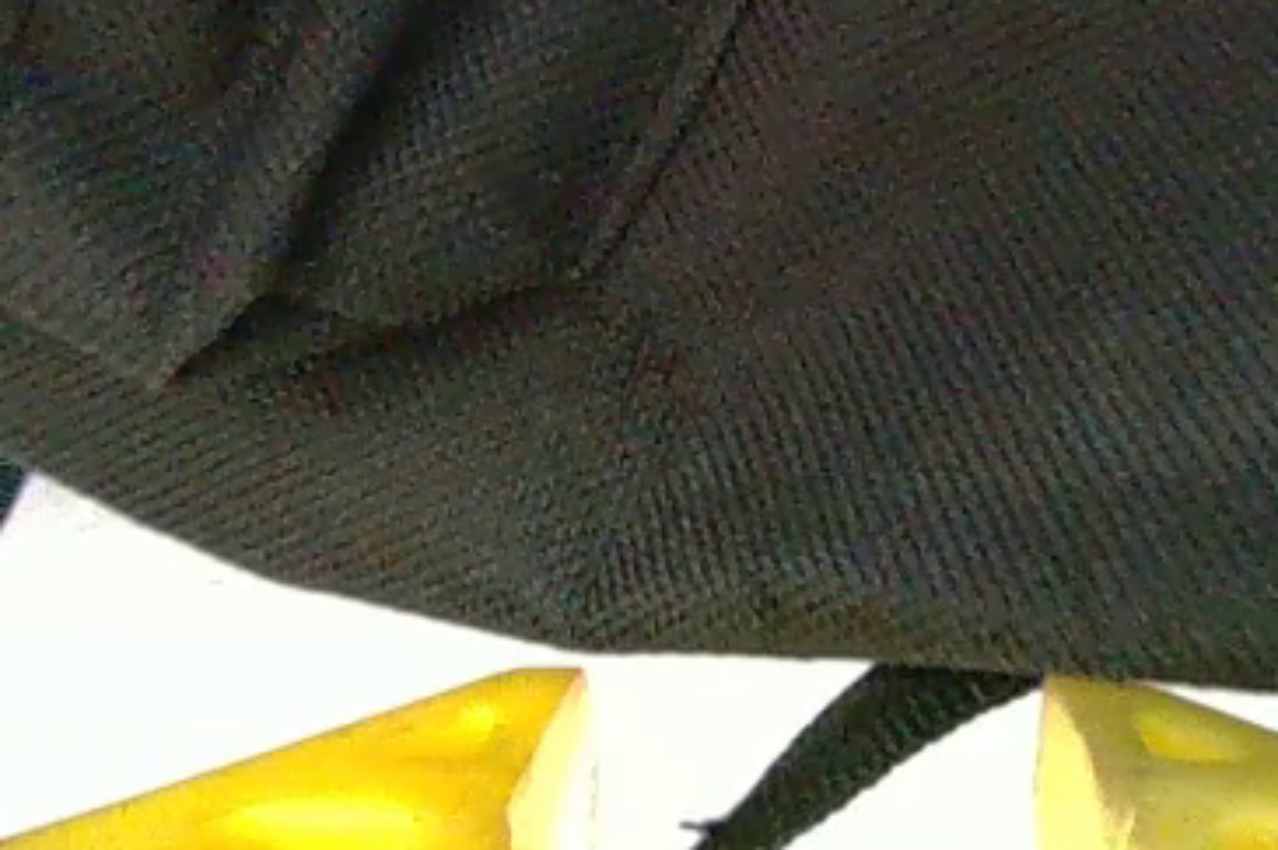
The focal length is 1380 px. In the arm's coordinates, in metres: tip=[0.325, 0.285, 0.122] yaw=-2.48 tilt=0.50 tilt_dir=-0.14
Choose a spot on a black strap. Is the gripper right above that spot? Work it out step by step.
Black strap: at (894, 711)
Where the gripper would land: (870, 676)
Offset right in the image ≈ 0.002 m
Offset up in the image ≈ -0.002 m
Image right, in the arm's axes = (cos(yaw), sin(yaw)) = (cos(-2.48), sin(-2.48)) = (-0.789, -0.614)
Image up, in the arm's axes = (-sin(yaw), cos(yaw)) = (0.614, -0.789)
Move = offset right × image right + offset up × image up = 0.002 × (-0.789, -0.614) + (-0.002) × (0.614, -0.789) = (-0.003, 0.000) m
New position = tip + move = (0.325, 0.285) + (-0.003, 0.000) = (0.322, 0.285) m
Distance to move = √((-0.003)² + 0.000²) = 0.003 m
Lined up (within 0.02 m)? 0.003 < 0.02, so yes
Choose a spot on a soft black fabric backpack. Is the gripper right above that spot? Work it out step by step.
Soft black fabric backpack: at (982, 40)
Where the gripper would land: (870, 676)
Offset right in the image ≈ 0.005 m
Offset up in the image ≈ 0.048 m
Image right, in the arm's axes = (cos(yaw), sin(yaw)) = (cos(-2.48), sin(-2.48)) = (-0.789, -0.614)
Image up, in the arm's axes = (-sin(yaw), cos(yaw)) = (0.614, -0.789)
Move = offset right × image right + offset up × image up = 0.005 × (-0.789, -0.614) + 0.048 × (0.614, -0.789) = (0.026, -0.041) m
New position = tip + move = (0.325, 0.285) + (0.026, -0.041) = (0.351, 0.244) m
Distance to move = √(0.026² + (-0.041)²) = 0.049 m
Lined up (within 0.02 m)? 0.049 ≥ 0.02, so no
